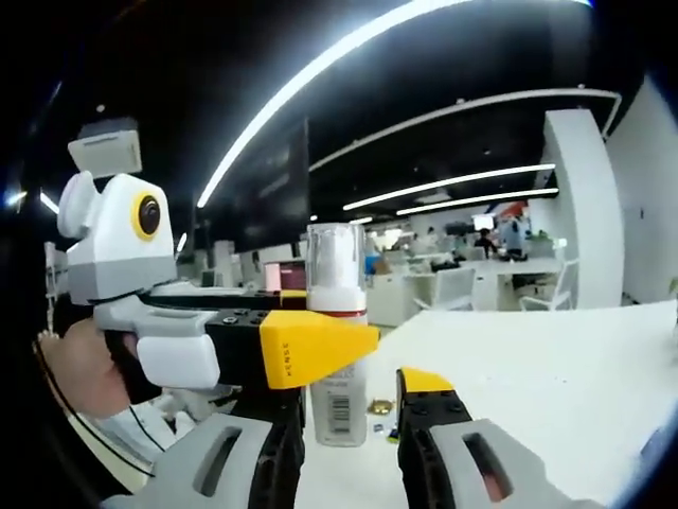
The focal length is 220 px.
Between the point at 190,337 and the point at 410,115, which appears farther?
the point at 410,115

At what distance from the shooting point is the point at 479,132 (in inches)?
107.08

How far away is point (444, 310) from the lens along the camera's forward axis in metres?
1.807

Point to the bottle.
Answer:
(339, 409)

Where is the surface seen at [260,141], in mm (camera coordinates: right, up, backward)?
(-1254, 1667, -2518)

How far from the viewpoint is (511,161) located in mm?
3521

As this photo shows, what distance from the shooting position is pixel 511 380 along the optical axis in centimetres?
42.2

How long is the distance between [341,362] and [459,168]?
513.7 centimetres

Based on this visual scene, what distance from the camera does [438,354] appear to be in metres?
0.680

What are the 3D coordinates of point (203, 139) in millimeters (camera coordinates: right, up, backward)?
(-1871, 1575, -2028)

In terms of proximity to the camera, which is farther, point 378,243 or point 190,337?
point 378,243

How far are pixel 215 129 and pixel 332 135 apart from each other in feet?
5.423

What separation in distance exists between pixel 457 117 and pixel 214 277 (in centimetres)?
343.3

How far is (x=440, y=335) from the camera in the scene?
0.839 m

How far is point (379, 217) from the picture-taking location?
565.1cm

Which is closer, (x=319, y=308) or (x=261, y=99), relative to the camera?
(x=319, y=308)

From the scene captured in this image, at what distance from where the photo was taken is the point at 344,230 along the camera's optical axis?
0.097 metres

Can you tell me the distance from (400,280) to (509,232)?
2.564 m
